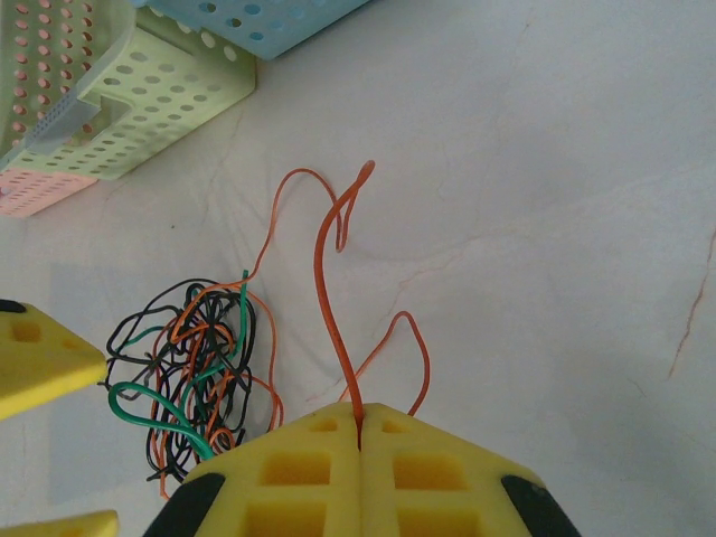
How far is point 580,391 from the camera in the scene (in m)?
0.151

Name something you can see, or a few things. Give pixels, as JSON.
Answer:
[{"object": "single orange cable", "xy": [322, 285]}]

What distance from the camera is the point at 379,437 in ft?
0.245

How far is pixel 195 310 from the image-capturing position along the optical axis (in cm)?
26.2

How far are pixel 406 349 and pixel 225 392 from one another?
0.398 feet

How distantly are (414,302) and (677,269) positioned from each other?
0.096m

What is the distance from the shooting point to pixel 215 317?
0.260m

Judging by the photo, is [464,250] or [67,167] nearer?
[464,250]

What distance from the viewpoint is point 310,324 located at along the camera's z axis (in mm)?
230

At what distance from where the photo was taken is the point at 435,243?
0.625 ft

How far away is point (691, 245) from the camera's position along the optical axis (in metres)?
0.136

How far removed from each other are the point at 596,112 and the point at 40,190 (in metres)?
0.461

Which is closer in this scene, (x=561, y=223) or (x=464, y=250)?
(x=561, y=223)

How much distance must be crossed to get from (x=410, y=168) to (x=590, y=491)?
0.471ft

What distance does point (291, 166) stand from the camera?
9.83 inches

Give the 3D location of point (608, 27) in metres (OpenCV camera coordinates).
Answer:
(0.090, -0.086, 0.156)

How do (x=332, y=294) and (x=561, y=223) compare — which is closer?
(x=561, y=223)

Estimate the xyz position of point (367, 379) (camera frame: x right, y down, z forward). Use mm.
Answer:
(5, 52, 206)
